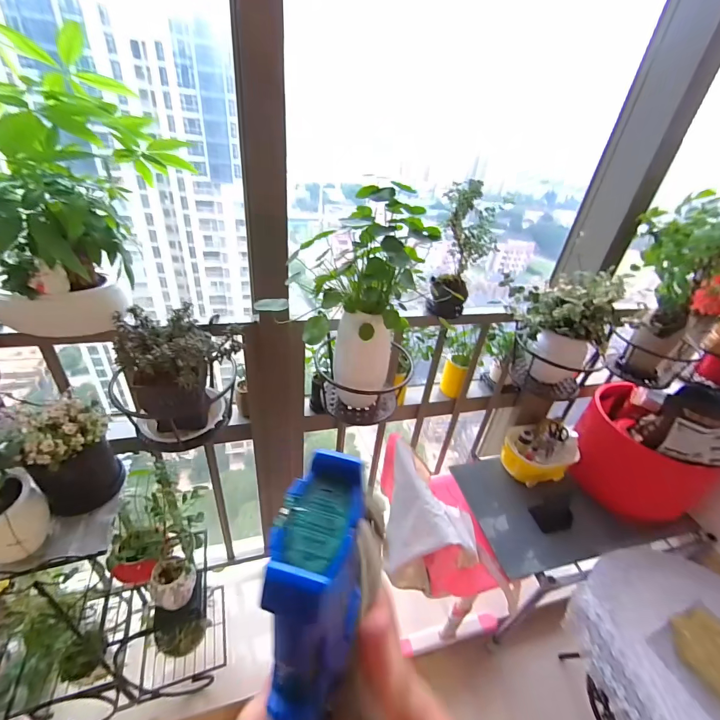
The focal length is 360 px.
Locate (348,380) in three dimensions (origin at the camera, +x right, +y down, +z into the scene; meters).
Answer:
(-0.024, 0.043, 0.751)

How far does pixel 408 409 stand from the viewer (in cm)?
114.6

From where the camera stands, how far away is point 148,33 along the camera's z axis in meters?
0.935

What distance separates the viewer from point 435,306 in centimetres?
90.2

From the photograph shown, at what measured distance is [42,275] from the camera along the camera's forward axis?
0.593 m

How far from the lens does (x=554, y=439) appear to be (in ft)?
3.708

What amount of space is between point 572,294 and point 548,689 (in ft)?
4.531

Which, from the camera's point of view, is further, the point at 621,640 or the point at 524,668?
the point at 524,668

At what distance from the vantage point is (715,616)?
35.37 inches

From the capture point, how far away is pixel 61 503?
27.26 inches

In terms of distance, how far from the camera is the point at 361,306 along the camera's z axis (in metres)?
0.656

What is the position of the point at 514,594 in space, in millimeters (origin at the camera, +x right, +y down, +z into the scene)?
(450, 680, 1034)

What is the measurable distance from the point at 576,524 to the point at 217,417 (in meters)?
1.094

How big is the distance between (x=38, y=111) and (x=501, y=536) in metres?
2.166

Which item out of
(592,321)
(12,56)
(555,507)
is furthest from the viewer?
(555,507)

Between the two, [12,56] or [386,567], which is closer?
[12,56]

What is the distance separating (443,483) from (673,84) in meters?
1.213

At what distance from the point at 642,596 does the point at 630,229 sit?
0.947 meters

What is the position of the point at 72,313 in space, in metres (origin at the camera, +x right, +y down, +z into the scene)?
(-0.584, -0.094, 0.722)

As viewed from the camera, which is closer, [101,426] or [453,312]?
[101,426]

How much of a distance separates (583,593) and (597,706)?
1.234ft

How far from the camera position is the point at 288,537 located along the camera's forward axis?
135 mm

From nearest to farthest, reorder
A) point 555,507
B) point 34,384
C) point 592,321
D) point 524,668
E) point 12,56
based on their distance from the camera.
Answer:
point 12,56 < point 592,321 < point 34,384 < point 555,507 < point 524,668
